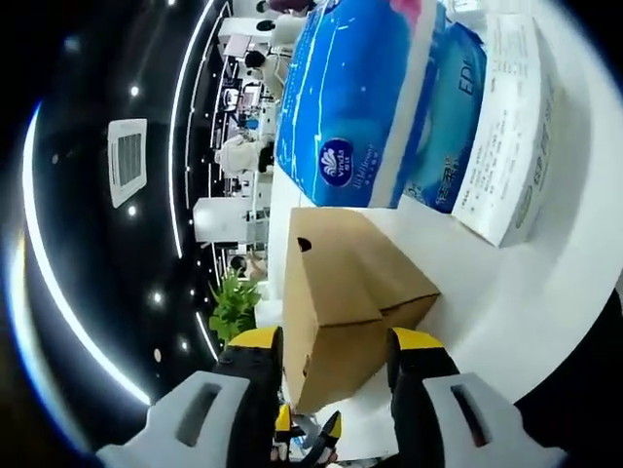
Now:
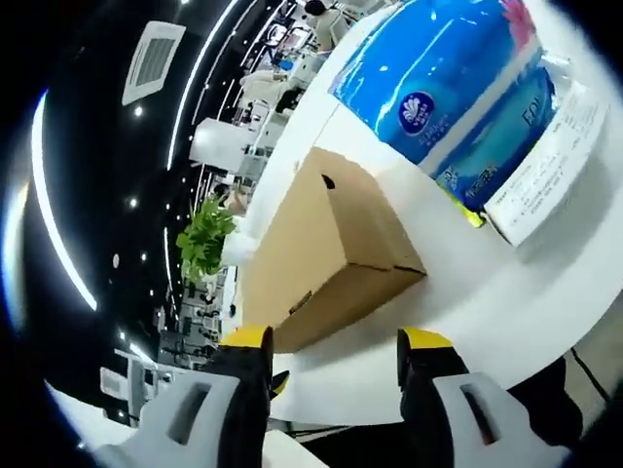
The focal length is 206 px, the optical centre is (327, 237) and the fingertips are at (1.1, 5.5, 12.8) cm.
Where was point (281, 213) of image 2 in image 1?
[287, 275]
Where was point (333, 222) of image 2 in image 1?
[307, 286]
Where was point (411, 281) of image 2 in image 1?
[427, 304]
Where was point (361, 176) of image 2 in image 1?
[345, 219]
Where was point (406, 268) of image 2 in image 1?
[411, 300]
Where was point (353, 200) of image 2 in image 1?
[335, 250]
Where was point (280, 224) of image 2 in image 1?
[288, 287]
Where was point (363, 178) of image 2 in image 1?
[348, 220]
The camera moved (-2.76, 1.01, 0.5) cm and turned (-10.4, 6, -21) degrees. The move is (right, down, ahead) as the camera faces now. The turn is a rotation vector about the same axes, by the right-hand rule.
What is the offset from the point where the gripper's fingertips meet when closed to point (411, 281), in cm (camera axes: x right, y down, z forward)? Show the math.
Same point in image 1: (427, 304)
Lens distortion: noticeable, but triangulation still works here
Corrected for the turn = (427, 304) rotated by (10.4, -6, 21) degrees = (377, 288)
Parallax in x = 377 - 411 = -34 px
Pixels from centre = 377 - 327 = 50 px
Depth = (focal length * move right - pixels from centre * move ahead) / parallax = (206 * (-2.76) - 50 * 0.5) / (-34) = (-568.56 - 25) / (-34) = -593.56 / (-34) = 17.5 cm
Right of the camera ≈ 7.6 cm
Down from the camera ≈ 4.0 cm
From the fingertips = (right, down, depth) - fingertips = (7.6, 4.0, 17.5) - (1.1, 5.5, 12.8) = (6.5, -1.5, 4.7) cm
If I closed now, would that point be between the fingertips? no
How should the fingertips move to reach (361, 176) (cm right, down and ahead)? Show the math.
Same point in image 1: (345, 219)
Lens distortion: too large to triangulate
Depth ≈ 22.1 cm
Right of the camera ≈ 3.8 cm
Down from the camera ≈ -6.8 cm
From the fingertips = (right, down, depth) - fingertips = (3.8, -6.8, 22.1) - (1.1, 5.5, 12.8) = (2.7, -12.3, 9.3) cm
If I closed now, would that point be between the fingertips? no
